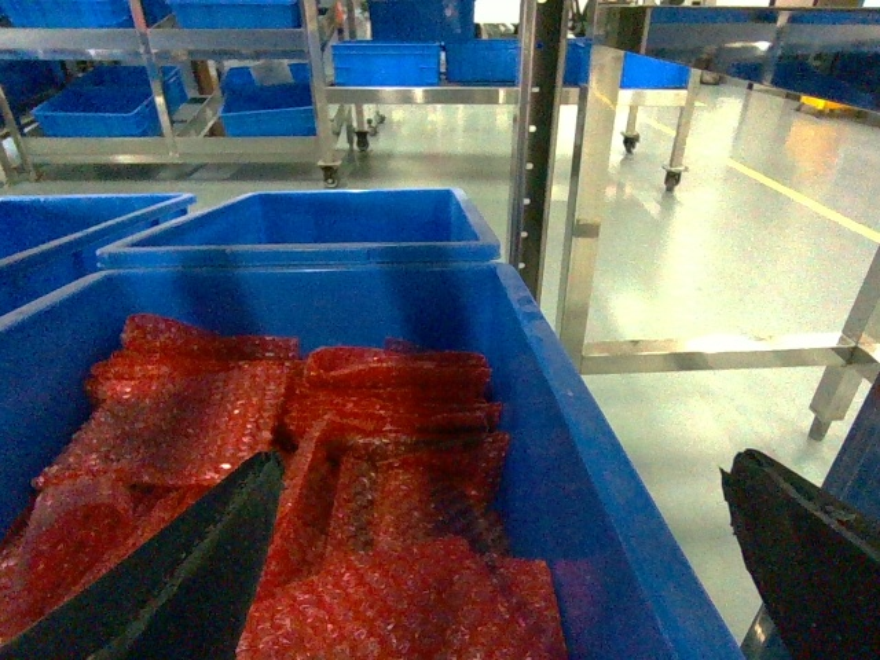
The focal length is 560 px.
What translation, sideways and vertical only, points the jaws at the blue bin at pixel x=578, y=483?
38 millimetres right, 82 millimetres down.
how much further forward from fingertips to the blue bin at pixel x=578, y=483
79 millimetres.
